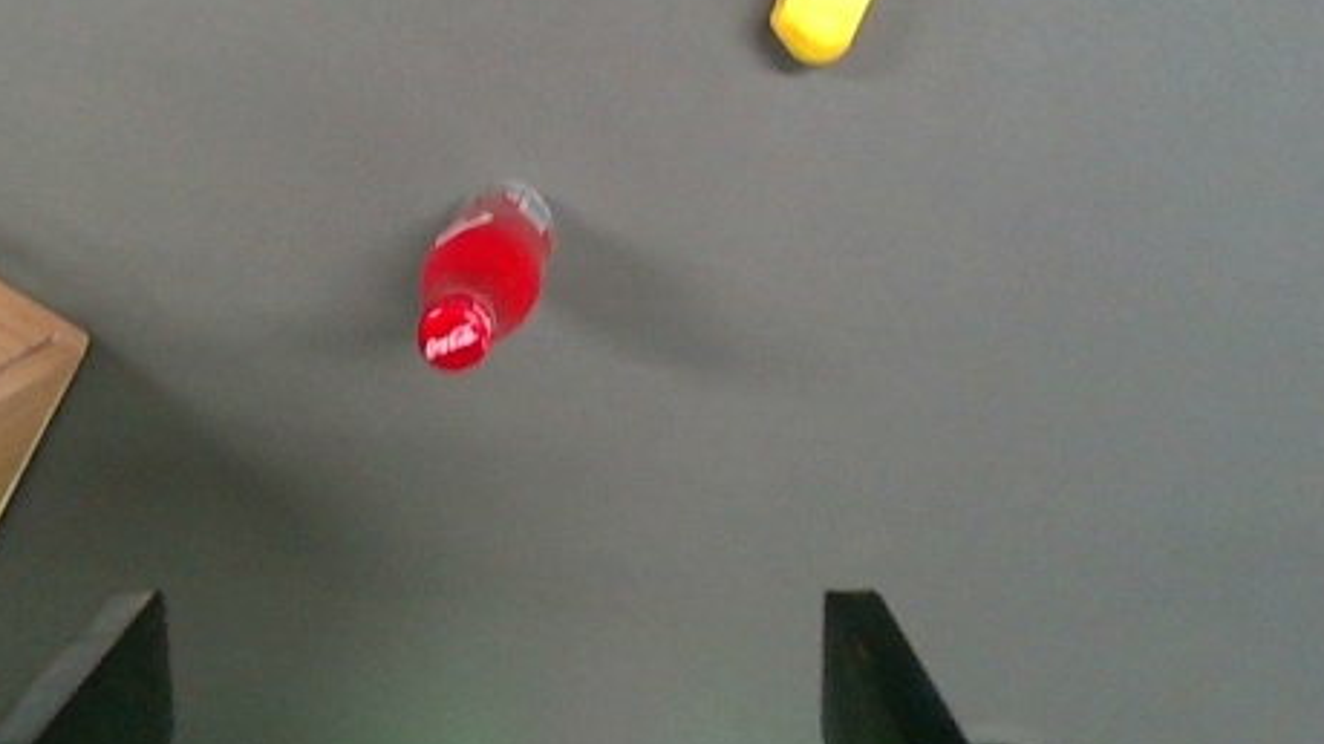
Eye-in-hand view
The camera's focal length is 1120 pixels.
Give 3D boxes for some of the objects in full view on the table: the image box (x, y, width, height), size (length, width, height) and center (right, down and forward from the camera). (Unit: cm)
1. red soda bottle: [418, 185, 133, 187]; [4.6, 4.2, 18.1]; [-7.4, -5.3, 48.5] cm

